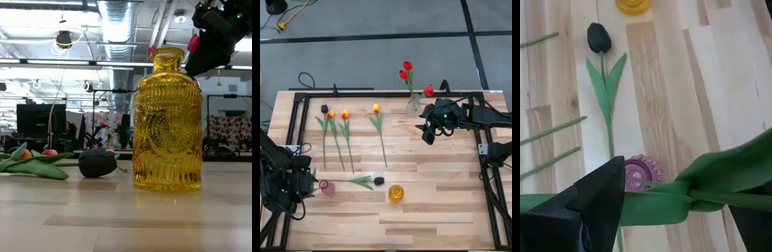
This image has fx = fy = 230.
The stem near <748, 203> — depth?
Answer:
7.8 cm.
